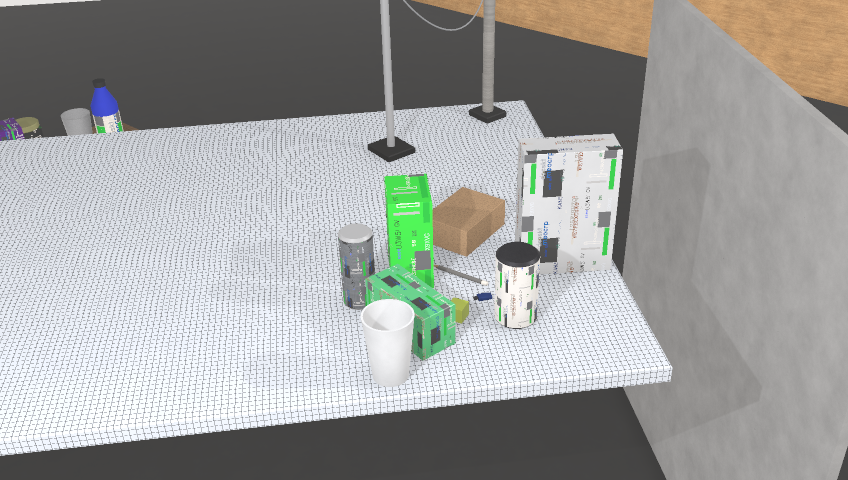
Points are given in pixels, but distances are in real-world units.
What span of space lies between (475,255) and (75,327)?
65.8cm

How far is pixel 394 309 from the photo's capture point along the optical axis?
129.4 cm

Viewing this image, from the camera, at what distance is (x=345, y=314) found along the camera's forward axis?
1.44m

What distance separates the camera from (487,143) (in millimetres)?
1930

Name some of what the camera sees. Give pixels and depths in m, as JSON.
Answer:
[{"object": "box", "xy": [569, 200], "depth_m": 1.447}]

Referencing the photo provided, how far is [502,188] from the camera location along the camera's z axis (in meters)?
1.77

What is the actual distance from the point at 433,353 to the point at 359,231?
0.22 metres

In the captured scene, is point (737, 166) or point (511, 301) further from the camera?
point (737, 166)

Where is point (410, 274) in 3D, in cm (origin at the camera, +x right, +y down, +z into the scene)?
(-2.1, 5.3, 139.9)

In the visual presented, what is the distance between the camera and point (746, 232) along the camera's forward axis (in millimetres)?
1688

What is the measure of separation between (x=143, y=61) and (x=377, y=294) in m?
3.68

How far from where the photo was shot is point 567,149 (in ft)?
4.63

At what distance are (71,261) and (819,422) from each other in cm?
128.5

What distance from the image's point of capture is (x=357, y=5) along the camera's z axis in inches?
209.57

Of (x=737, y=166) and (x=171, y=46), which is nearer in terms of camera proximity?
(x=737, y=166)

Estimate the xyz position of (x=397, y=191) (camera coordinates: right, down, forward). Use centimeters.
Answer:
(-4.2, -7.6, 143.6)

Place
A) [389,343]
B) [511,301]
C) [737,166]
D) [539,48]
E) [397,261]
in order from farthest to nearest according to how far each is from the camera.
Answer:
[539,48]
[737,166]
[397,261]
[511,301]
[389,343]

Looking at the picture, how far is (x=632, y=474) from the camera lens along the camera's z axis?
2.26m
